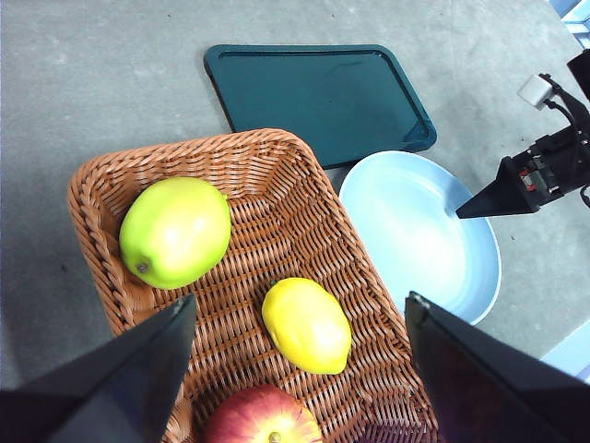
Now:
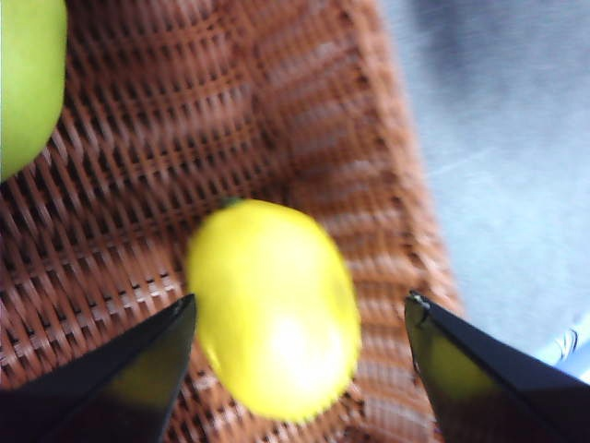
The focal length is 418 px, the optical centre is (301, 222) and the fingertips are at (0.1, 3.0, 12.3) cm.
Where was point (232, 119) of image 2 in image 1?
[282, 253]
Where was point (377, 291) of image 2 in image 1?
[364, 323]
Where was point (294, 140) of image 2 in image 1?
[311, 257]
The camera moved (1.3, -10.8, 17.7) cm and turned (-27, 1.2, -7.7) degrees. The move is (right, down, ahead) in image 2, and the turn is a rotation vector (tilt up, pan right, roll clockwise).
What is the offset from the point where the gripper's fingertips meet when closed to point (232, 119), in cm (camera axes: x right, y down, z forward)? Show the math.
Same point in image 1: (282, 253)
Lens distortion: small
Corrected for the turn = (282, 253) rotated by (27, -1.2, 7.7) degrees = (281, 43)
Shift in y = 43 - 119 = -76 px
Pixels from centre = 43 - 222 = -179 px
Depth = (focal length * move down - pixels from centre * move ahead) / shift = (418 * (-10.8) - (-179) * 17.7) / (-76) = (-4514.4 - (-3168.3)) / (-76) = -1346.1 / (-76) = 17.7 cm
Right of the camera = (x - centre x) * depth / focal length = (232 - 301) * 17.7 / 418 = -2.9 cm
Down from the camera = (y - centre y) * depth / focal length = (119 - 222) * 17.7 / 418 = -4.4 cm
Offset = (right, down, depth) - fingertips = (-2.9, -4.4, 17.7) - (0.1, 3.0, 12.3) = (-3.0, -7.4, 5.4) cm
Between the fingers? no
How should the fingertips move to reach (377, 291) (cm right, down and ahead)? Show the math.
Same point in image 1: (364, 323)
Lens distortion: small
Corrected for the turn = (364, 323) rotated by (27, -1.2, 7.7) degrees = (354, 130)
Shift in y = 130 - 291 = -161 px
Pixels from centre = 130 - 222 = -92 px
Depth = (focal length * move down - pixels from centre * move ahead) / shift = (418 * (-10.8) - (-92) * 17.7) / (-161) = (-4514.4 - (-1628.4)) / (-161) = -2886 / (-161) = 17.9 cm
Right of the camera = (x - centre x) * depth / focal length = (377 - 301) * 17.9 / 418 = 3.3 cm
Down from the camera = (y - centre y) * depth / focal length = (291 - 222) * 17.9 / 418 = 3.0 cm
Offset = (right, down, depth) - fingertips = (3.3, 3.0, 17.9) - (0.1, 3.0, 12.3) = (3.2, 0.0, 5.6) cm
Between the fingers? no
